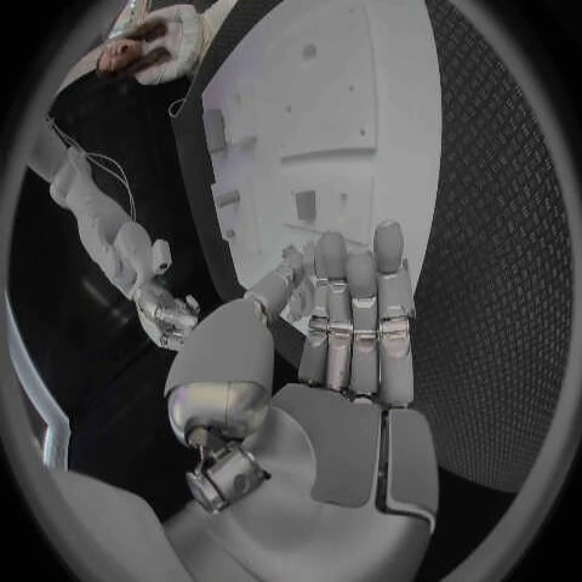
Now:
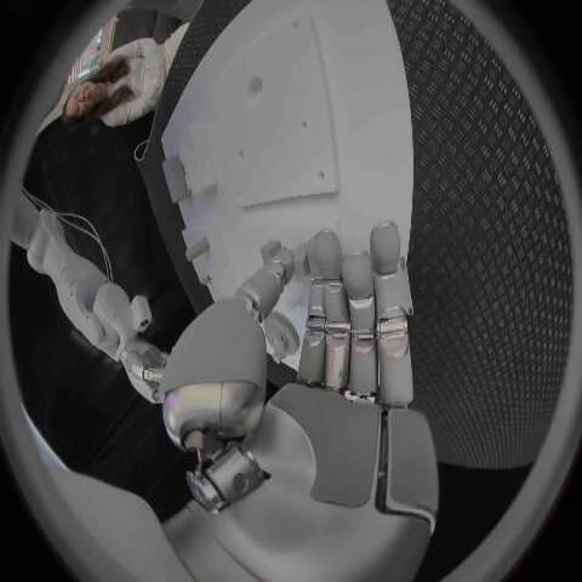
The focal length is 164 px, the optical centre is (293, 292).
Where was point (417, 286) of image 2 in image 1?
[440, 252]
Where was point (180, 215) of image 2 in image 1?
[211, 166]
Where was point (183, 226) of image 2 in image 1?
[213, 178]
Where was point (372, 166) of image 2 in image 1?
[407, 132]
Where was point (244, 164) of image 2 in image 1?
[288, 117]
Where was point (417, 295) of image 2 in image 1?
[439, 261]
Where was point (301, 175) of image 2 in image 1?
[343, 130]
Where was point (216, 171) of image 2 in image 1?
[258, 124]
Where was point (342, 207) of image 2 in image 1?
[377, 165]
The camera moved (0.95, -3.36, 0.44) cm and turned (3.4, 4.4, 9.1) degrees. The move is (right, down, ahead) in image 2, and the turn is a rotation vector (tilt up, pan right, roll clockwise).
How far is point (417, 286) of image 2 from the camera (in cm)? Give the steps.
Match in image 1: (440, 252)
Lens distortion: too large to triangulate
Depth ≈ 10.5 cm
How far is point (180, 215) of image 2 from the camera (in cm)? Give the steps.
Match in image 1: (211, 166)
Lens distortion: too large to triangulate
Depth ≈ 29.6 cm
